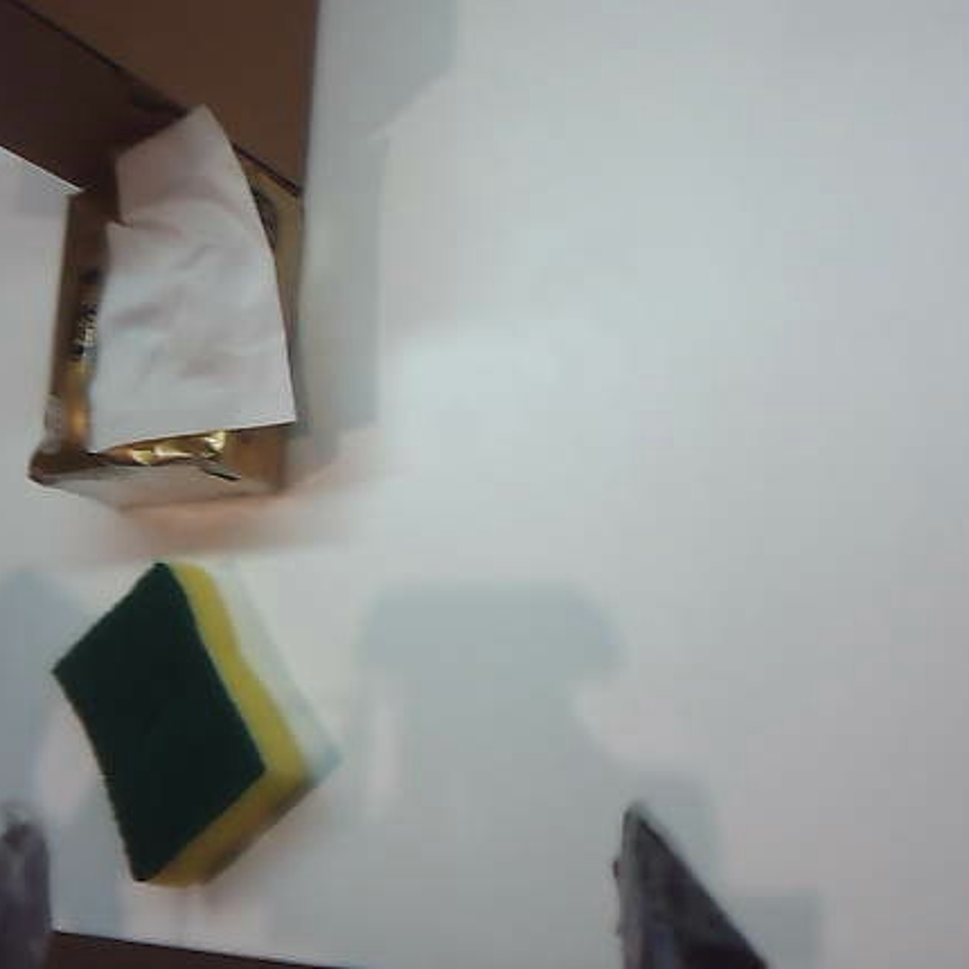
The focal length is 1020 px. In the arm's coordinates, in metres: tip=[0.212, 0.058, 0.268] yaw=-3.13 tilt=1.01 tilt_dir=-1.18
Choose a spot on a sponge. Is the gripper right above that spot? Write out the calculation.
Sponge: at (183, 724)
Going straight down, the gripper lands at: (854, 823)
Offset right in the image ≈ -0.232 m
Offset up in the image ≈ 0.029 m
Image right, in the arm's axes = (cos(yaw), sin(yaw)) = (cos(-3.13), sin(-3.13)) = (-1.000, -0.012)
Image up, in the arm's axes = (-sin(yaw), cos(yaw)) = (0.012, -1.000)
Move = offset right · image right + offset up · image up = -0.232 · (-1.000, -0.012) + 0.029 · (0.012, -1.000) = (0.232, -0.026) m
Goal = tip + move = (0.212, 0.058) + (0.232, -0.026) = (0.444, 0.032) m
Length of the move = √(0.232² + (-0.026)²) = 0.233 m
Lined up (within 0.02 m)? 0.233 ≥ 0.02, so no
